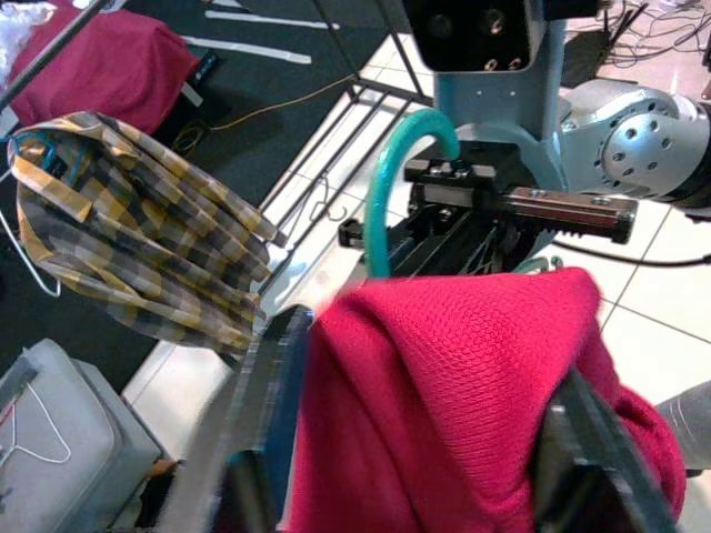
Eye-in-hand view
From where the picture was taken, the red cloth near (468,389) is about 0.070 m away.
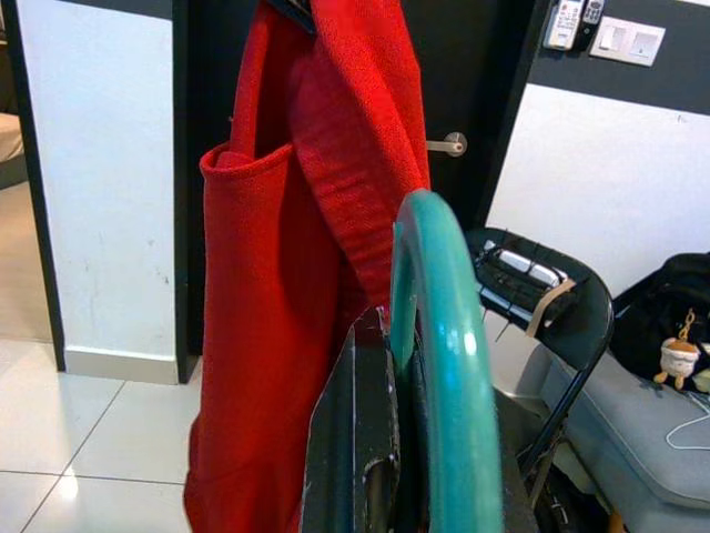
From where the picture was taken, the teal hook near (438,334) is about 0.056 m away.
